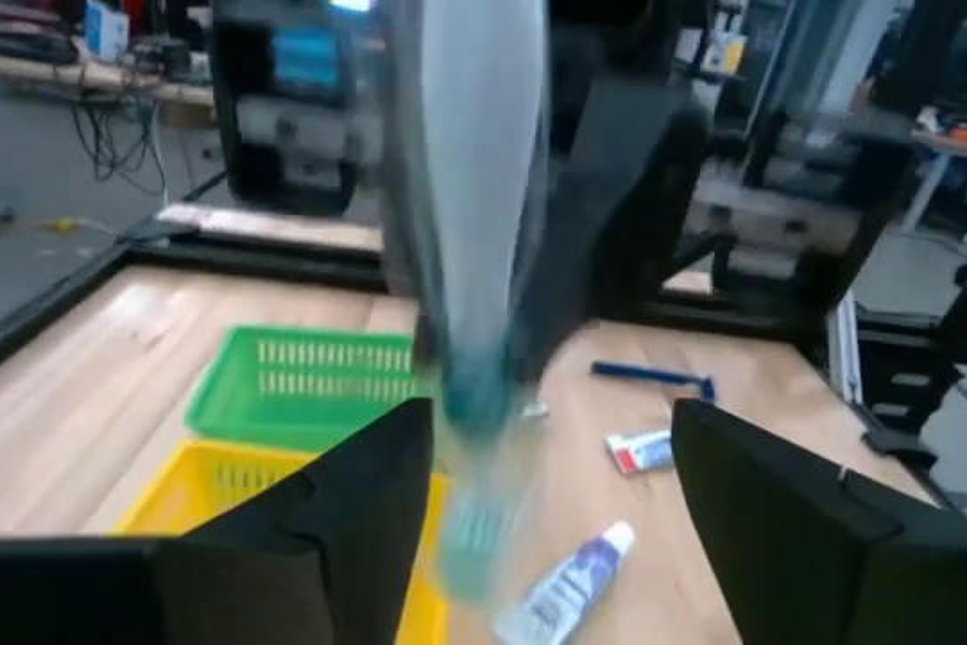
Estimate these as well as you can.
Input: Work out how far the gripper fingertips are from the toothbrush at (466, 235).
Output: approx. 4.5 centimeters
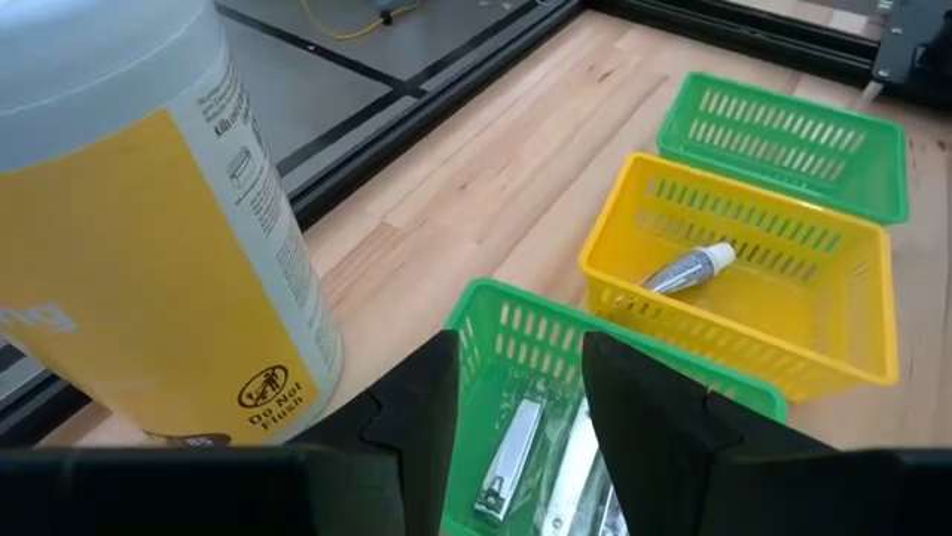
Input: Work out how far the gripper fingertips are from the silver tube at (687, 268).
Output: approx. 21.8 centimeters
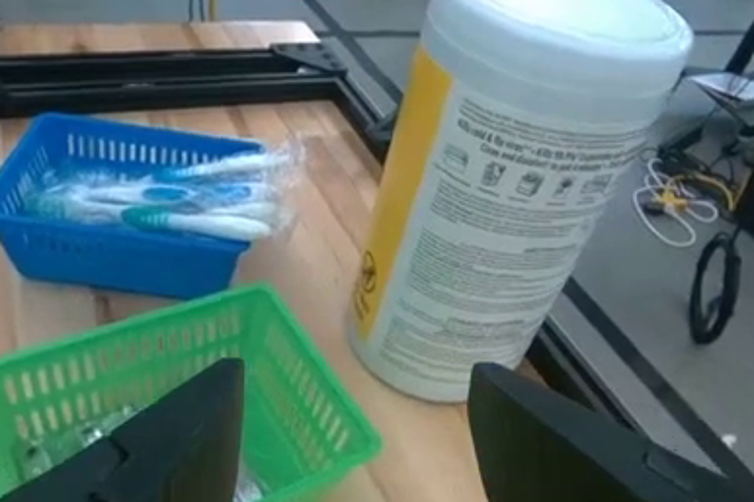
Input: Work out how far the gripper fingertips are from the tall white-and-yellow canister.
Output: approx. 17.7 centimeters
